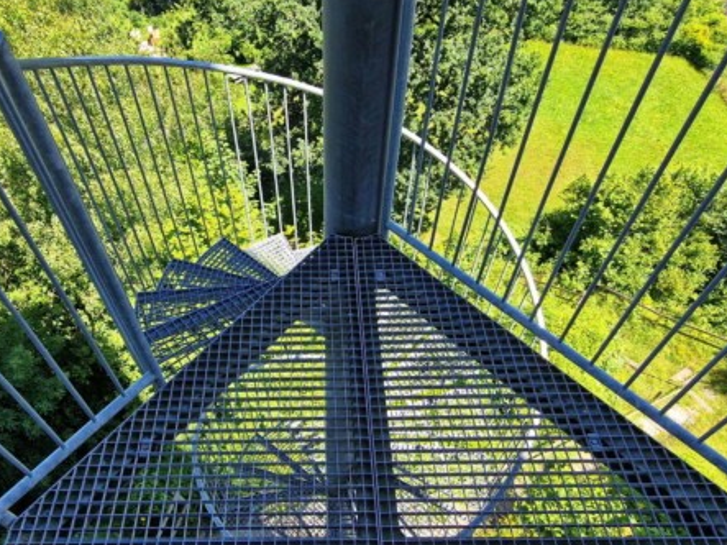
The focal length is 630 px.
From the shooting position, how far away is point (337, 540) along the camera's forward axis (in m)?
1.67

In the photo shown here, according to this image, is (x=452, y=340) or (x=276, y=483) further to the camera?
(x=452, y=340)

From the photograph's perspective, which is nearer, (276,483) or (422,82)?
(276,483)

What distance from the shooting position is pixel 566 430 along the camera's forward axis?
6.44ft

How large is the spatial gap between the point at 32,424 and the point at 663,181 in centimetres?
1531

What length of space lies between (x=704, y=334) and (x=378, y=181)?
511 inches

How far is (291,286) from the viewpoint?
7.71 ft

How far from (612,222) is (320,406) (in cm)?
1456

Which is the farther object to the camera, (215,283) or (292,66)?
(292,66)

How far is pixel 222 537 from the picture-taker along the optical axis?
1648 millimetres

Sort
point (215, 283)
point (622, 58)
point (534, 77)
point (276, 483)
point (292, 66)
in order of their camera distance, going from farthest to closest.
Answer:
point (622, 58)
point (534, 77)
point (292, 66)
point (215, 283)
point (276, 483)

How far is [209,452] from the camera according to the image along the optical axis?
6.01ft

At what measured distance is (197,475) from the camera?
178 cm

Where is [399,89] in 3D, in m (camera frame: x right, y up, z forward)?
(0.11, 0.62, 2.16)

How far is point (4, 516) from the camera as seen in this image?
1.62 metres

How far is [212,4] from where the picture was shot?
46.7 ft

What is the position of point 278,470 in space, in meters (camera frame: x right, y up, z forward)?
(-0.30, -0.67, 2.12)

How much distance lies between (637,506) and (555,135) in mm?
21243

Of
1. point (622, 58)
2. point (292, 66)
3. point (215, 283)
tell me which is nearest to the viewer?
point (215, 283)

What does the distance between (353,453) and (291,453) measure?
19 centimetres

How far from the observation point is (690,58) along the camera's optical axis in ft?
93.2

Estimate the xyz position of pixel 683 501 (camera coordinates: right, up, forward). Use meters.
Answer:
(0.86, -0.62, 1.81)

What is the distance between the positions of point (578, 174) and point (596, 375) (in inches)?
795
